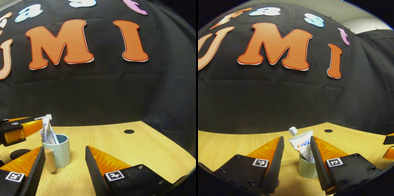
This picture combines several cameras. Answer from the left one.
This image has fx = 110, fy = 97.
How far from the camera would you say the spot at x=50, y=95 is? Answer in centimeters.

About 50.8 cm.

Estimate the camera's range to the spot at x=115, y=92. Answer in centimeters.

Around 52.7 cm.

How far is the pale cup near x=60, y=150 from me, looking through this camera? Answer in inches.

Close to 8.0 in.

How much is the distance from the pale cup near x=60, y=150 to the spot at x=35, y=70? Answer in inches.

I get 18.4 in.

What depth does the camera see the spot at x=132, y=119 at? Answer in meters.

Roughly 0.575 m from the viewpoint.

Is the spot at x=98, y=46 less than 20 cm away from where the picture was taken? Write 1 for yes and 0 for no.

0

